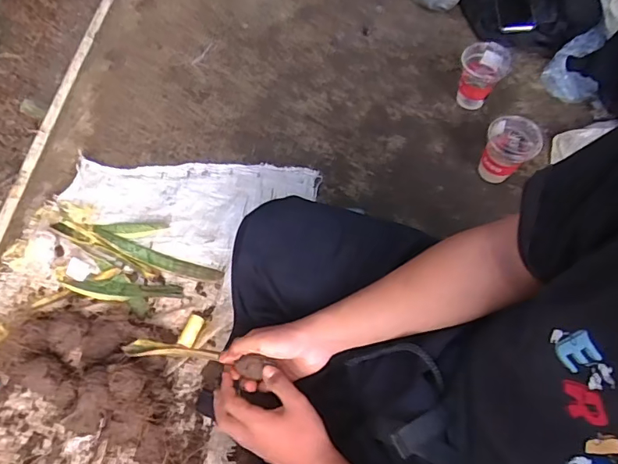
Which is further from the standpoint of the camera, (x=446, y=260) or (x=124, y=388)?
(x=124, y=388)

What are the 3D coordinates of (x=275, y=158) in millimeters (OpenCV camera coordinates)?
(-67, -145, 940)

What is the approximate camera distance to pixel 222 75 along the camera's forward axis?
1054mm

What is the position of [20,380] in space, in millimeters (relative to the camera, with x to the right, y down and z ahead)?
(-441, 226, 724)

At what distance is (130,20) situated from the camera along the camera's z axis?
44.46 inches

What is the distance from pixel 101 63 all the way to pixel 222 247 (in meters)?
0.548

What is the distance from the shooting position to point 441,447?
1.531 feet

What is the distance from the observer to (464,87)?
0.995 metres

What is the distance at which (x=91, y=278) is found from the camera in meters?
0.827

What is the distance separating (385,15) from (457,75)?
248 millimetres

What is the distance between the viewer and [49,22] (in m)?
1.100

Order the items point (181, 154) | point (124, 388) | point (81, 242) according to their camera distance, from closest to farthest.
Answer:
1. point (124, 388)
2. point (81, 242)
3. point (181, 154)

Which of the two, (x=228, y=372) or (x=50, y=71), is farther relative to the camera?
(x=50, y=71)

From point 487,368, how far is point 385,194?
1.722ft

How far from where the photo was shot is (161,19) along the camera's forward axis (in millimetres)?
1130

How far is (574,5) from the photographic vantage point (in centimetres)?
106.1

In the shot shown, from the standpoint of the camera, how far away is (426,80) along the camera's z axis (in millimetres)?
1075

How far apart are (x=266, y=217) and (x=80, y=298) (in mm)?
394

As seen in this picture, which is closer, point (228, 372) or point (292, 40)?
point (228, 372)

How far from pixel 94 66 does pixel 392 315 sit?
0.909 m

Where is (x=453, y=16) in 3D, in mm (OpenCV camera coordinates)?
(358, -534, 1171)

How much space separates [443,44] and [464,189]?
1.370 ft

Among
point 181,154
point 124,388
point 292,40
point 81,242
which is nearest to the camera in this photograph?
point 124,388
